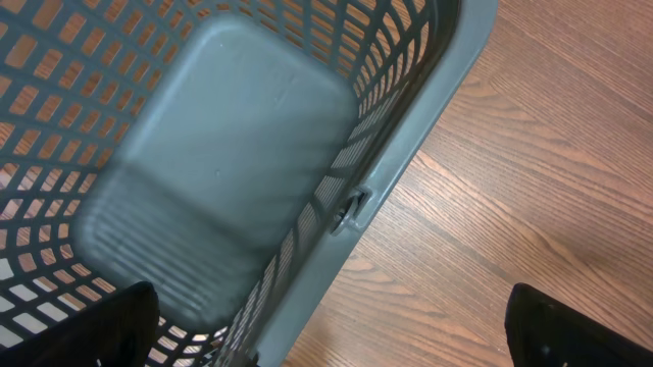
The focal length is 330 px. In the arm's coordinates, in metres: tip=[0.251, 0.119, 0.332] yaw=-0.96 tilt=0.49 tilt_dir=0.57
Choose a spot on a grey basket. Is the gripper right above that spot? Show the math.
Grey basket: pixel (278, 122)
Going straight down, the gripper lands at: (322, 257)
Error right in the picture ≈ -0.055 m
Error up in the picture ≈ 0.122 m
Picture right, in the arm's axes = (cos(yaw), sin(yaw)) = (cos(-0.96), sin(-0.96)) = (0.574, -0.819)
Picture up, in the arm's axes = (-sin(yaw), cos(yaw)) = (0.819, 0.574)
Move = error right × picture right + error up × picture up = -0.055 × (0.574, -0.819) + 0.122 × (0.819, 0.574) = (0.068, 0.115) m
Goal = tip + move = (0.251, 0.119) + (0.068, 0.115) = (0.319, 0.234) m
Distance to move = √(0.068² + 0.115²) = 0.134 m
Lined up (within 0.02 m)? 0.134 ≥ 0.02, so no
